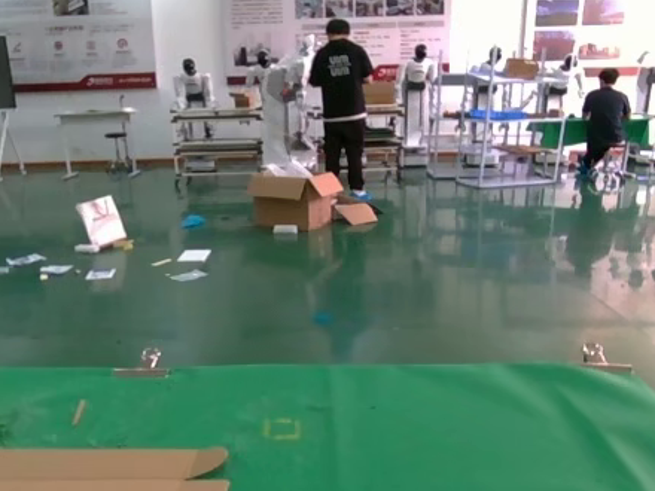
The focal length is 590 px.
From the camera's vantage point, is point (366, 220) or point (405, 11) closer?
point (366, 220)

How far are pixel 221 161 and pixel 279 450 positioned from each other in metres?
7.05

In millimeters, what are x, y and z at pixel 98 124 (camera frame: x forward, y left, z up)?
(7285, 2887, 1532)

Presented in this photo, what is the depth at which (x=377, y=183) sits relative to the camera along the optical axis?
6.65m

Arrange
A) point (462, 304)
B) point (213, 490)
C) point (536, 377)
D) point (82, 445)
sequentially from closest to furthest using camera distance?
1. point (213, 490)
2. point (82, 445)
3. point (536, 377)
4. point (462, 304)

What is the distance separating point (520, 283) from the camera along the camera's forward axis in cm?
378.3

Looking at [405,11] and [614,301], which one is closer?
[614,301]

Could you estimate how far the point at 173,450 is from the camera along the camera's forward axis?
580 mm

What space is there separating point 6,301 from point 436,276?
2680 mm

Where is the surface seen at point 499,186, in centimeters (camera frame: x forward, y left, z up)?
(640.2, -184.2, 62.7)

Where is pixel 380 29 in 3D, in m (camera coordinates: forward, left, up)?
(7.372, -0.647, 2.678)

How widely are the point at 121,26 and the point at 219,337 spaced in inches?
212.07

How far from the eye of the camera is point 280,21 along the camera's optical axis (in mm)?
7276

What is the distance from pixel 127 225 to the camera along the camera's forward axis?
4938mm

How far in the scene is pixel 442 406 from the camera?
66.9 centimetres

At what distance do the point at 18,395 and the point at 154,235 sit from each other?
4138 mm

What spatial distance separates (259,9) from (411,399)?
23.838 ft

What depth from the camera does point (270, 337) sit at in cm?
297.3

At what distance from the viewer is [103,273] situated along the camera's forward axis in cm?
385.9

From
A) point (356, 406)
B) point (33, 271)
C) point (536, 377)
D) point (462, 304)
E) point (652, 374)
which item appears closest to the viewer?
point (356, 406)

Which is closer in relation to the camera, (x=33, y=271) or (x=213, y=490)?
(x=213, y=490)

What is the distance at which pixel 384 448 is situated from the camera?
23.22 inches

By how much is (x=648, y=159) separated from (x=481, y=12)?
266.5 centimetres
